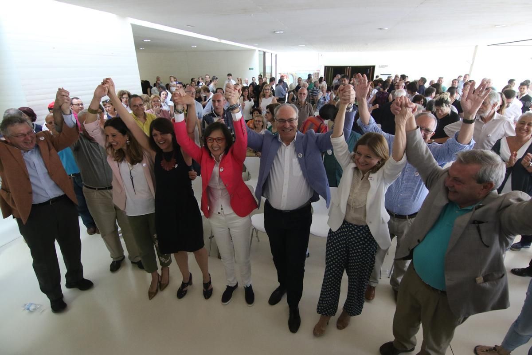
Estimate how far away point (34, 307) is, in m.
2.387
